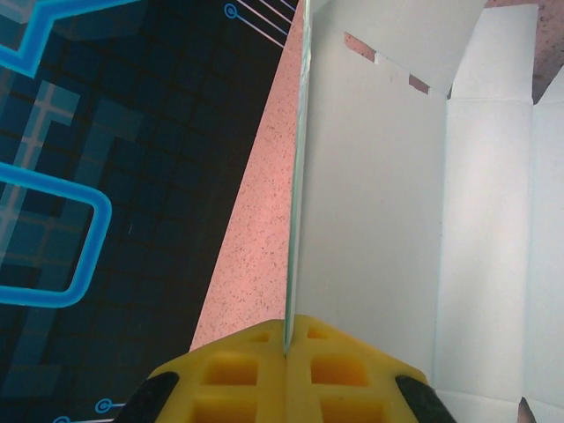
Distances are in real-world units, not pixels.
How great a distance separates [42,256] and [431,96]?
0.38m

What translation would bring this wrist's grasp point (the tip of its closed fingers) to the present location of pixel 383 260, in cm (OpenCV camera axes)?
(4.3, -1.3, 5.6)

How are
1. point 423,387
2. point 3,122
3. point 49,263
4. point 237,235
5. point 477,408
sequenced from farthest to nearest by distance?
point 237,235, point 49,263, point 3,122, point 477,408, point 423,387

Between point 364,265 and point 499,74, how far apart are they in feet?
0.41

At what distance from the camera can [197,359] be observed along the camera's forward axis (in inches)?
2.68

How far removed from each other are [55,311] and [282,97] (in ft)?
1.17

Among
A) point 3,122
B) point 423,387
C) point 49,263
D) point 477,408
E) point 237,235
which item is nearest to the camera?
point 423,387

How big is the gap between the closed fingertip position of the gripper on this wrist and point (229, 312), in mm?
325

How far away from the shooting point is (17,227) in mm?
334

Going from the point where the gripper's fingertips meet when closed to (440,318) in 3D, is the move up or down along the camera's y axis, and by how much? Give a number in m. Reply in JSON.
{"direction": "down", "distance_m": 0.021}

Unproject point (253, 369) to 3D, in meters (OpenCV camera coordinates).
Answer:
(-0.006, 0.033, 0.071)

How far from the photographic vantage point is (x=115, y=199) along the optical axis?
380mm

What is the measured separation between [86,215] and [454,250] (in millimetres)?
354

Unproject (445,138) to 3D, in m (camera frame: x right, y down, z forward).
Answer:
(0.085, -0.038, 0.177)

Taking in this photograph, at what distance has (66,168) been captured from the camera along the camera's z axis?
35.1 cm

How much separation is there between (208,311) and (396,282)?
335 millimetres

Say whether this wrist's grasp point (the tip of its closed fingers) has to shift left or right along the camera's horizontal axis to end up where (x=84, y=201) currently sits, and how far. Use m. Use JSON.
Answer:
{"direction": "left", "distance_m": 0.213}

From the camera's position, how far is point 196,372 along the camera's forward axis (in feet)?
0.21

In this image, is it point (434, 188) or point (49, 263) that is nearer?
point (434, 188)

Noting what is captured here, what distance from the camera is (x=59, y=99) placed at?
1.116 feet

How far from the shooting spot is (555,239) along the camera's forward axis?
0.558 feet

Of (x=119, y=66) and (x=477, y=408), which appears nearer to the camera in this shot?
(x=477, y=408)

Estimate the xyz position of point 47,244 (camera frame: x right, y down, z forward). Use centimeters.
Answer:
(-24.2, 3.5, 35.0)

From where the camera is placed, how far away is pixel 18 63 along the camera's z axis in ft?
1.05

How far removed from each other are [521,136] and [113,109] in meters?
0.37

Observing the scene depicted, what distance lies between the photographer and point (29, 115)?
329 mm
